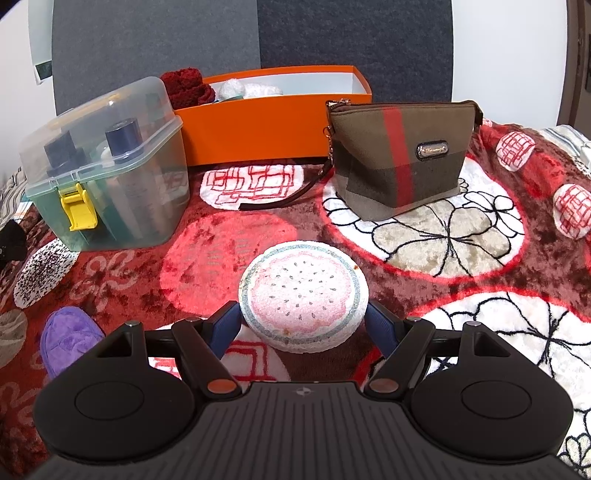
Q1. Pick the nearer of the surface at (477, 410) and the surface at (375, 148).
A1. Looks like the surface at (477, 410).

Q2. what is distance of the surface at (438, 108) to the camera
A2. Around 10.4 inches.

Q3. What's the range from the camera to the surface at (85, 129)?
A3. Somewhere near 7.7 inches.

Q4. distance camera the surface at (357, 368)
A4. It's roughly 6.9 inches from the lens.

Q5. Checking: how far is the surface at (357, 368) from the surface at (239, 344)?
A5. It's about 3.5 inches.

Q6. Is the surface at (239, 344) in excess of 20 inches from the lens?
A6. No

